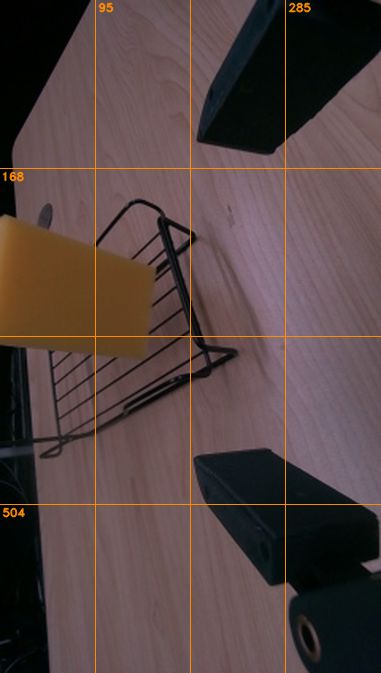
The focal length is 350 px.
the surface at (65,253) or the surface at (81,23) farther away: The surface at (81,23)
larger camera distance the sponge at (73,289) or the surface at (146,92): The surface at (146,92)
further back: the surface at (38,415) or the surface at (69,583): The surface at (38,415)
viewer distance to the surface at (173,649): 0.244 meters
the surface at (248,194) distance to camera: 0.255 meters
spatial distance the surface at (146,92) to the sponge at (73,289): 0.276 meters
